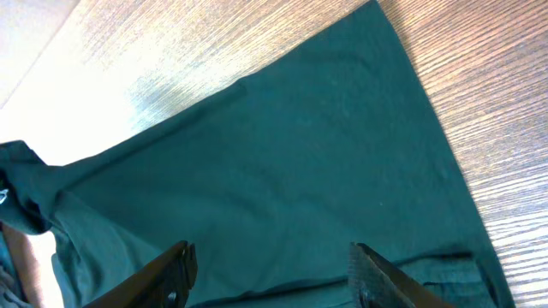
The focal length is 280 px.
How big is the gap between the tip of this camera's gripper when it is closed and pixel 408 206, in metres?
0.174

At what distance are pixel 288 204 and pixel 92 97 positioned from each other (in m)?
0.362

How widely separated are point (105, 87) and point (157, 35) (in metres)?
0.126

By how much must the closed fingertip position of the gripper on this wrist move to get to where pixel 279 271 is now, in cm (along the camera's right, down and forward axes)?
(0.8, 8.6, 18.7)

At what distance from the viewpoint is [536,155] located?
190 millimetres

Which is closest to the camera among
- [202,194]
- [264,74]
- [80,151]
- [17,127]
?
[264,74]

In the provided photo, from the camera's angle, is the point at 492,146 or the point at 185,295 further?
the point at 492,146

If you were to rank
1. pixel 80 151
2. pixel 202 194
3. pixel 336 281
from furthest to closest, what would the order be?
pixel 80 151 → pixel 202 194 → pixel 336 281

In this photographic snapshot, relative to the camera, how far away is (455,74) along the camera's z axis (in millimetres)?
211

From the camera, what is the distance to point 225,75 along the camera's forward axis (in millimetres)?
310

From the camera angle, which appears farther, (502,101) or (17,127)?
(17,127)

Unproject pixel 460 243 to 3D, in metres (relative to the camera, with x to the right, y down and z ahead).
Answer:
(0.145, 0.070, 0.212)

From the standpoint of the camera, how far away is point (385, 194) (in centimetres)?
23.5

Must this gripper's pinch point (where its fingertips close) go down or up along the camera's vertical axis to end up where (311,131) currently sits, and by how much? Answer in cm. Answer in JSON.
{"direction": "up", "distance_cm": 5.5}

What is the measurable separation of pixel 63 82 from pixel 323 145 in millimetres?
466

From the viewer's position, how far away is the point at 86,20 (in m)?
0.429

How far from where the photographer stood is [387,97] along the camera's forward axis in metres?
0.232

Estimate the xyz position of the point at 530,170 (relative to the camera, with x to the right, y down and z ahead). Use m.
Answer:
(0.181, 0.012, 0.192)

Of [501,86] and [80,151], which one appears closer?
[501,86]

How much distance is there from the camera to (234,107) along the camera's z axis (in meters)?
0.302

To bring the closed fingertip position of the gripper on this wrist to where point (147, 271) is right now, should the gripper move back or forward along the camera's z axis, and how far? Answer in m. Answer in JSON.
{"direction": "back", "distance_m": 0.026}

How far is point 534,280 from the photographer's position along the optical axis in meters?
0.193

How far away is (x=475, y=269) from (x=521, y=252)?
0.103 feet

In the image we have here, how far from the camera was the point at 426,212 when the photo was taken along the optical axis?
221 millimetres

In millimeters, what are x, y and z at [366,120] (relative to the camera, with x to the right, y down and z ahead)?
(82, -28, 239)

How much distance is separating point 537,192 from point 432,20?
14.6 cm

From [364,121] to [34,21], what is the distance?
527 millimetres
